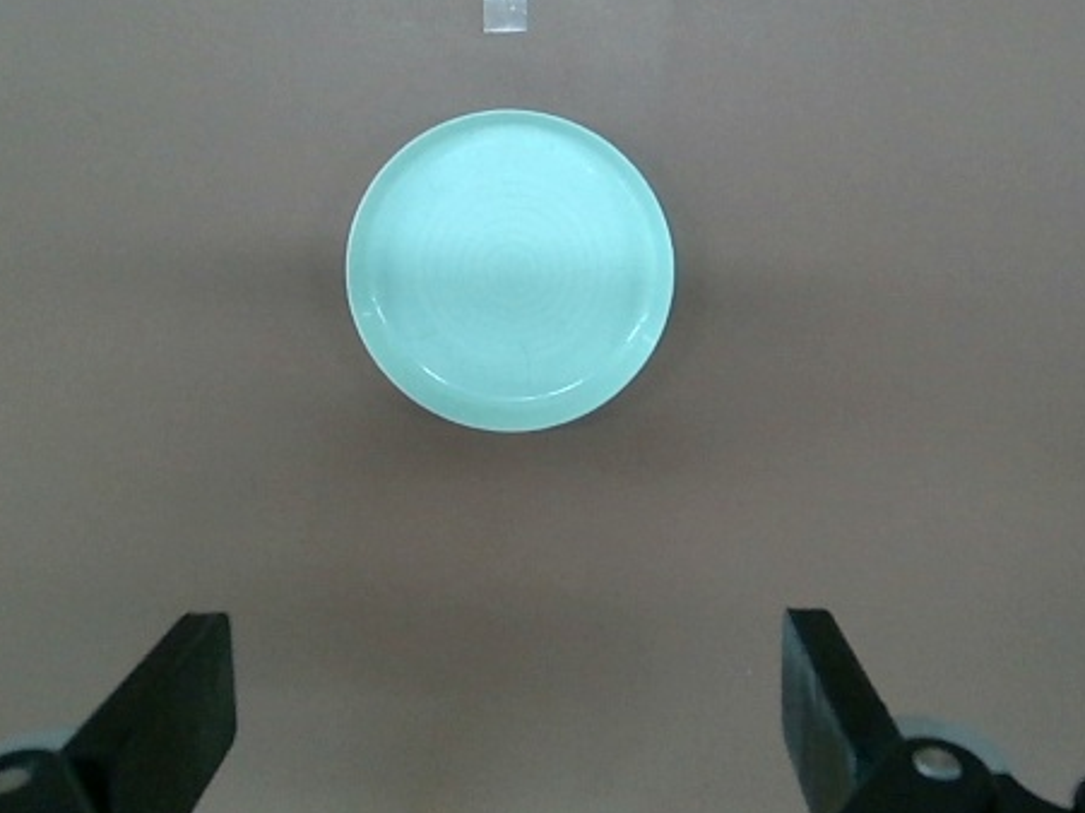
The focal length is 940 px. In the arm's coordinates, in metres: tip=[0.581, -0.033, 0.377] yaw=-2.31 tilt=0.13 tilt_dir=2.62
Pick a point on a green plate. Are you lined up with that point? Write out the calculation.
Green plate: pixel (508, 246)
Spot straight below the gripper: (530, 245)
Gap right in the picture ≈ -0.012 m
Gap up in the picture ≈ -0.002 m
Picture right, in the arm's axes = (cos(yaw), sin(yaw)) = (cos(-2.31), sin(-2.31)) = (-0.674, -0.739)
Picture up, in the arm's axes = (-sin(yaw), cos(yaw)) = (0.739, -0.674)
Move = gap right × picture right + gap up × picture up = -0.012 × (-0.674, -0.739) + (-0.002) × (0.739, -0.674) = (0.007, 0.010) m
Target = tip + move = (0.581, -0.033) + (0.007, 0.010) = (0.588, -0.023) m
Length of the move = √(0.007² + 0.010²) = 0.012 m
Lined up (within 0.02 m)? 0.012 < 0.02, so yes
